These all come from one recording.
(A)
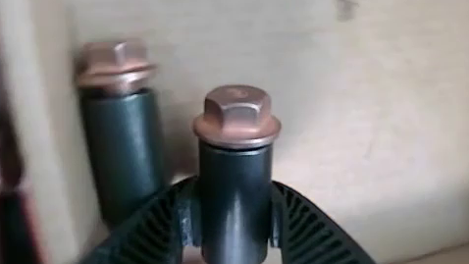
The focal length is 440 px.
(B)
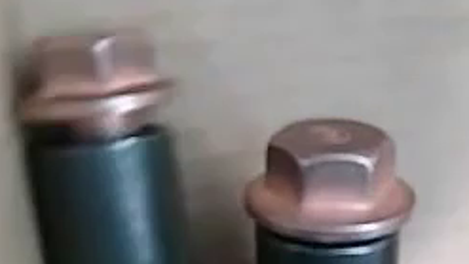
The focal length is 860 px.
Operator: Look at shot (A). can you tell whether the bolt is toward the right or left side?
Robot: left
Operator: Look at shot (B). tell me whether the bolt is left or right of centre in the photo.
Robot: left
